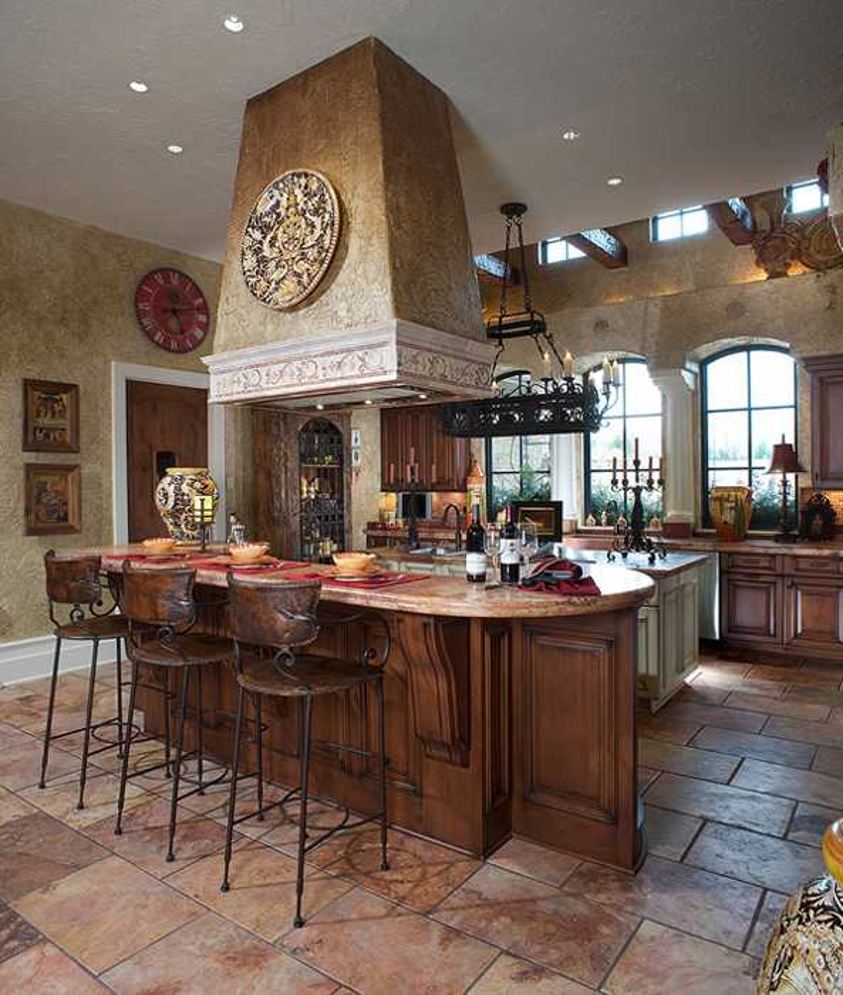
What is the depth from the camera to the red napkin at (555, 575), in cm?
273.8
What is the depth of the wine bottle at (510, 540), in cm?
286.9
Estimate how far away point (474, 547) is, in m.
2.88
